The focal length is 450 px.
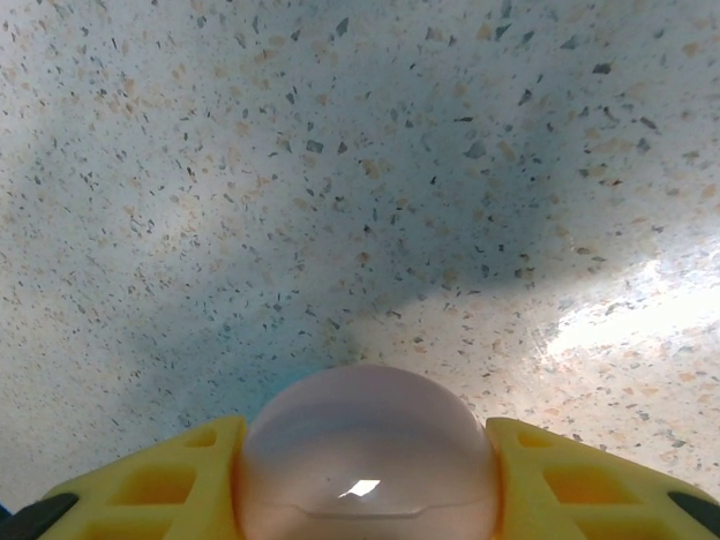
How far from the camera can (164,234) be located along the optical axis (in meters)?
0.15

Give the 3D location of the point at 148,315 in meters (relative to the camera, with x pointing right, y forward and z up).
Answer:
(-0.087, 0.185, -0.019)

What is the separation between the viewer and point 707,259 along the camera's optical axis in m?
0.09

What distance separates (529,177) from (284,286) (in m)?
0.08

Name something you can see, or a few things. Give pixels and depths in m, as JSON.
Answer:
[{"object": "table", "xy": [338, 169], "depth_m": 0.115}]

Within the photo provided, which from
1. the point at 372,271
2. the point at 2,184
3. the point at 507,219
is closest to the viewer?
the point at 507,219

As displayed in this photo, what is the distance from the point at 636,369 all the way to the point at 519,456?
2.21 inches

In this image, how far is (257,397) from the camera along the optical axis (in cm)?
18.3

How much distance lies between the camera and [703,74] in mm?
77

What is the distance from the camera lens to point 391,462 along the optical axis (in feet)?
0.23

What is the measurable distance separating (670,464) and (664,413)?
0.73 inches

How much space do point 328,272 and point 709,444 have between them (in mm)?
109

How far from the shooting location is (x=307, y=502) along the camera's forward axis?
2.80 inches

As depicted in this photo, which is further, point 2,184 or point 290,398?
point 2,184

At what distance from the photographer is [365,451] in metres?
0.07

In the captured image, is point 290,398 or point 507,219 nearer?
point 290,398

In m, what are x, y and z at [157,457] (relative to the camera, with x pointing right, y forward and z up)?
(-0.033, 0.073, -0.031)

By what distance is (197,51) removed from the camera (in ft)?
0.38
